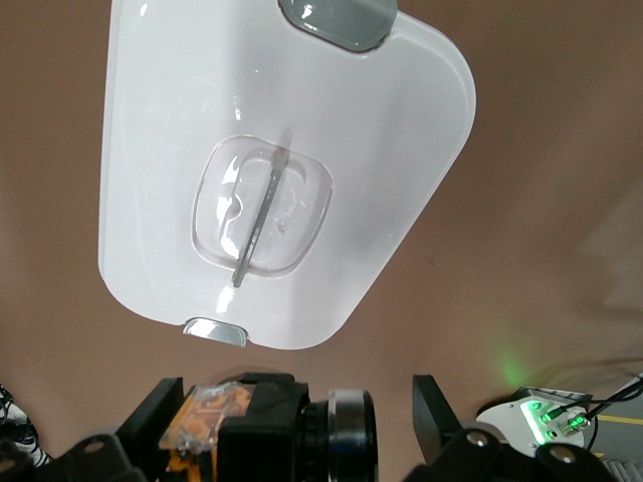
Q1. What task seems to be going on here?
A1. handling a white lid, perhaps

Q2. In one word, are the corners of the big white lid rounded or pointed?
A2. rounded

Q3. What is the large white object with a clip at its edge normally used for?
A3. covering a container

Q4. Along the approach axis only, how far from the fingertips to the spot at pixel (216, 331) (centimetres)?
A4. 22.0 centimetres

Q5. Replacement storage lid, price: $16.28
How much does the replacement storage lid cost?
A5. $16.28

